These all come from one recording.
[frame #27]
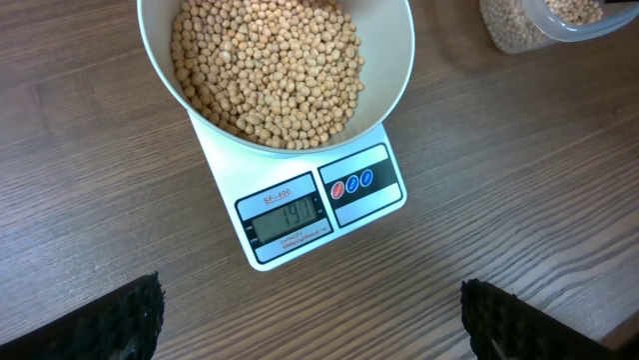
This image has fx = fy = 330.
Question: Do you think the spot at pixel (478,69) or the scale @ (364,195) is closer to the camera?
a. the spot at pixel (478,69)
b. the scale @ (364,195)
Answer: b

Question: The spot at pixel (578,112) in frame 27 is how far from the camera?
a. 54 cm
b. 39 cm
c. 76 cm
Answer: b

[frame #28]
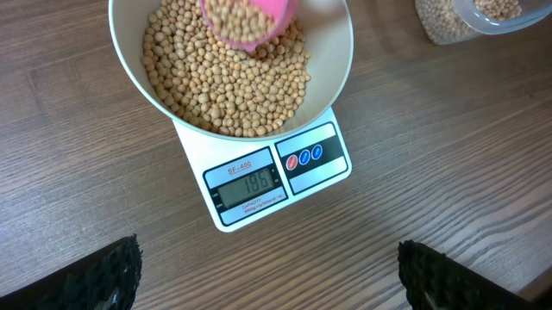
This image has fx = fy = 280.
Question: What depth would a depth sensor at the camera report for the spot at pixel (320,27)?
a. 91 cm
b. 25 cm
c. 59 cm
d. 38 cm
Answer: b

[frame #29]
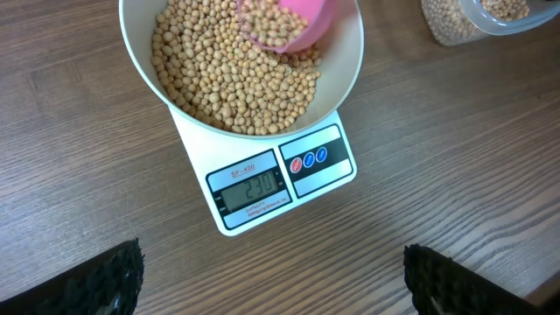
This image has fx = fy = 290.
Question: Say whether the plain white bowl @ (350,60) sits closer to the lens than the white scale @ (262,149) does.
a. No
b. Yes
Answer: b

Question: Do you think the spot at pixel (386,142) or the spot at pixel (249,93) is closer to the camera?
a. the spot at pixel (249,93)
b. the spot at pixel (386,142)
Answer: a

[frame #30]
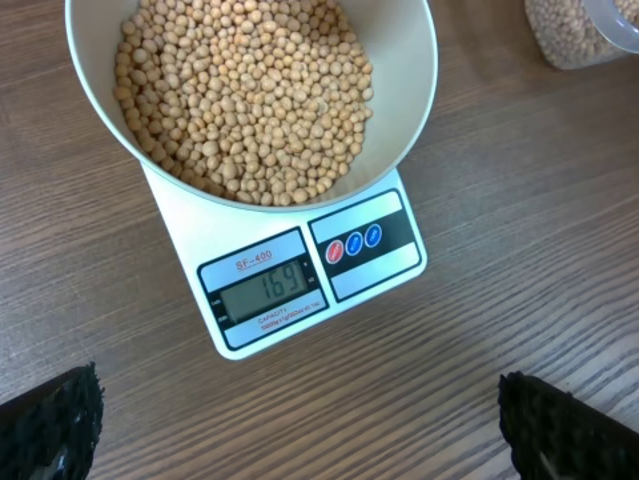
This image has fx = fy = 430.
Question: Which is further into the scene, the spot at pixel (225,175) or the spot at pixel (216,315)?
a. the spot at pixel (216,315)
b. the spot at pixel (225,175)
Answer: a

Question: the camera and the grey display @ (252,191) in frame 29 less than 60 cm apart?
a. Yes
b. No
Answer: a

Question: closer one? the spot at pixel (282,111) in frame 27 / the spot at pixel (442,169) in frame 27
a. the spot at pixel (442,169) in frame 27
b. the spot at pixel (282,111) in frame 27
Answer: b

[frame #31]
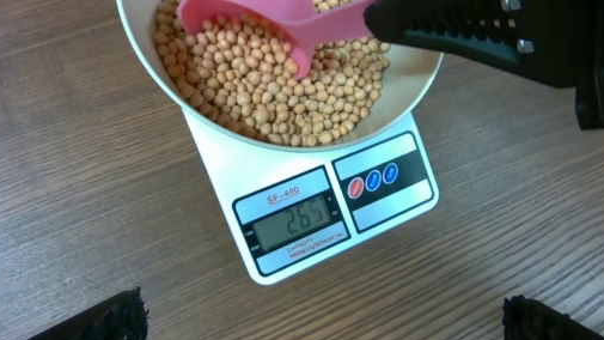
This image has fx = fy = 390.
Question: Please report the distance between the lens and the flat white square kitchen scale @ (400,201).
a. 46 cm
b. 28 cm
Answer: b

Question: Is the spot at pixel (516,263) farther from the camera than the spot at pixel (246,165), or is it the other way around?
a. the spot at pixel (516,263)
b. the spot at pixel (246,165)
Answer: a

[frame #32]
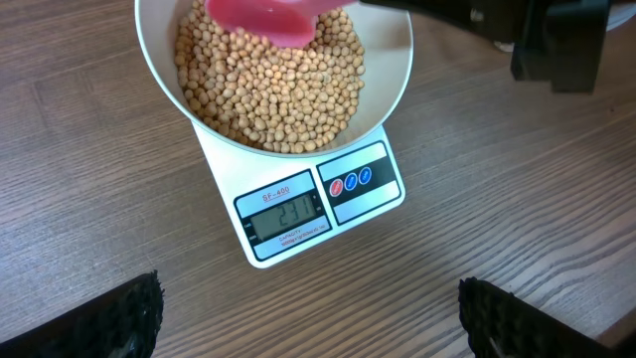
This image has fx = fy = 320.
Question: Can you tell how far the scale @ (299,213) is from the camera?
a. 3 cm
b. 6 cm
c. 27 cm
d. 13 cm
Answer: c

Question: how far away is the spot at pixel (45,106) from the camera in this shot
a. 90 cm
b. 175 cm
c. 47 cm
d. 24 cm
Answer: d

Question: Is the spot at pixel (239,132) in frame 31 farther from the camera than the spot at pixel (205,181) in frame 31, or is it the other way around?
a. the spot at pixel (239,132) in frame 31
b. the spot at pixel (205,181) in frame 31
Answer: b

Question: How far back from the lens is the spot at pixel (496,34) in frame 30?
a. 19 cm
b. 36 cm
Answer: b

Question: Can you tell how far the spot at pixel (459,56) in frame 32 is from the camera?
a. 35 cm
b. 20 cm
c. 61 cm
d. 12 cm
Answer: a

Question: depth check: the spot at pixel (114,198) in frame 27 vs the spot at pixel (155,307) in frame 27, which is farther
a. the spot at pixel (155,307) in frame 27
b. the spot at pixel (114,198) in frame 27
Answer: b

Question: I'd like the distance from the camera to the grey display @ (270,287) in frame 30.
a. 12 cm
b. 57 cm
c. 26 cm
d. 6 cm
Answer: c

